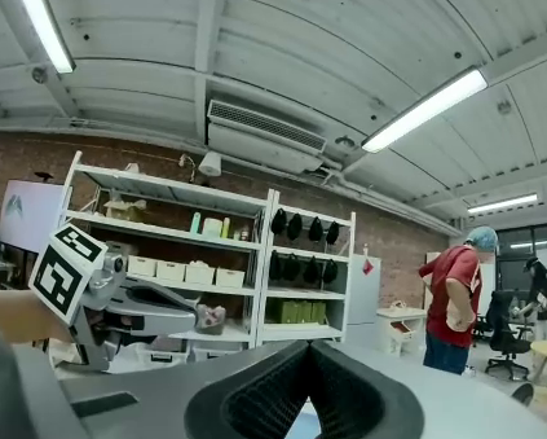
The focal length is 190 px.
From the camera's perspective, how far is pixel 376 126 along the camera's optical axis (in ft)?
6.479

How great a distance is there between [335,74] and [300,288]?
242.5cm

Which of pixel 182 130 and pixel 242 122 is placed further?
pixel 182 130

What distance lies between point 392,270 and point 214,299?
3040 mm

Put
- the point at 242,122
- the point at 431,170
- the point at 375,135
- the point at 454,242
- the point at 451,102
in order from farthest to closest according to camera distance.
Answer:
the point at 454,242, the point at 431,170, the point at 242,122, the point at 375,135, the point at 451,102

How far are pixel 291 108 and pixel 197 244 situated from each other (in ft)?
6.088

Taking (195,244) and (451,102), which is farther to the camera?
(195,244)

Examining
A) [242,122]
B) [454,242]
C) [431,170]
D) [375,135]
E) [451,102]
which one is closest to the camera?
[451,102]

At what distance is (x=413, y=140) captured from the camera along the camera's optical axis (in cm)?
199.1

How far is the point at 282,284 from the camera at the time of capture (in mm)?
2428

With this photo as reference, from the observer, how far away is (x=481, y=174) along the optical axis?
6.546 feet

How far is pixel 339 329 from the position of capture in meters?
1.917

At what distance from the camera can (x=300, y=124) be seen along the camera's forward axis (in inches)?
89.43

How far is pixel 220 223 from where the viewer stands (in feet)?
6.599

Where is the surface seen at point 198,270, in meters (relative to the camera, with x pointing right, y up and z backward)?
(-0.676, -0.433, -1.692)

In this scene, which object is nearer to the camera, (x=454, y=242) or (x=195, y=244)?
(x=195, y=244)

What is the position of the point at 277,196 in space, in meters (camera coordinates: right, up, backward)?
(0.036, 0.236, -1.992)

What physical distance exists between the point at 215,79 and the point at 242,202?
1.150 m

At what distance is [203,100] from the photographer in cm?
185.8

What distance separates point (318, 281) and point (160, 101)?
303.6 centimetres

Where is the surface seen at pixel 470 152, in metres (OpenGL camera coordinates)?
(2.471, 0.983, -1.745)

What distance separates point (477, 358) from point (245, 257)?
4.184 meters

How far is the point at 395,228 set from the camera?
3.338 m
